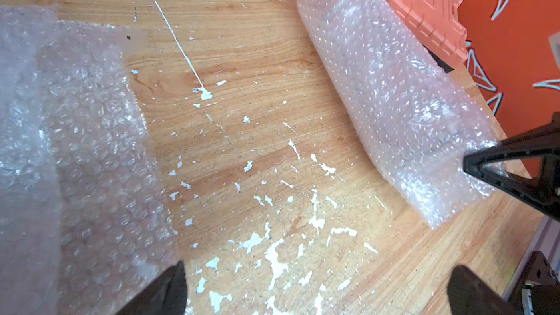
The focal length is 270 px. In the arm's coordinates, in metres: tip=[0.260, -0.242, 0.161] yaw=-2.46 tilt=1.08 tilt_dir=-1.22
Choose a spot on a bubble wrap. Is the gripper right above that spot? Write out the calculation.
Bubble wrap: pixel (420, 123)
Spot straight below the gripper: (223, 286)
Error right in the picture ≈ 0.146 m
Error up in the picture ≈ 0.130 m
Picture right, in the arm's axes = (cos(yaw), sin(yaw)) = (cos(-2.46), sin(-2.46)) = (-0.777, -0.630)
Picture up, in the arm's axes = (-sin(yaw), cos(yaw)) = (0.630, -0.777)
Move = error right * picture right + error up * picture up = 0.146 * (-0.777, -0.630) + 0.130 * (0.630, -0.777) = (-0.032, -0.193) m
Target = tip + move = (0.260, -0.242) + (-0.032, -0.193) = (0.228, -0.435) m
Length of the move = sqrt((-0.032)^2 + (-0.193)^2) = 0.196 m
Lined up (within 0.02 m)? 0.196 >= 0.02, so no
